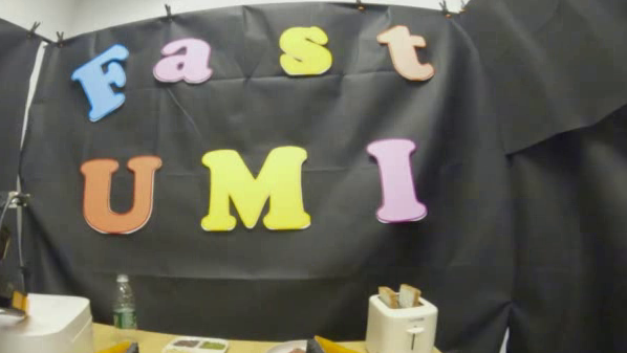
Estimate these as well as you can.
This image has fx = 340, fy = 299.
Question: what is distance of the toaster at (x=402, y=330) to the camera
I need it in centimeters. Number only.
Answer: 62.3

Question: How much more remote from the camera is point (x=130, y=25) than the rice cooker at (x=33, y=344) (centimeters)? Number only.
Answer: 89.7

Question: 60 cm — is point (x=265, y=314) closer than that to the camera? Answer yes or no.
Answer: no

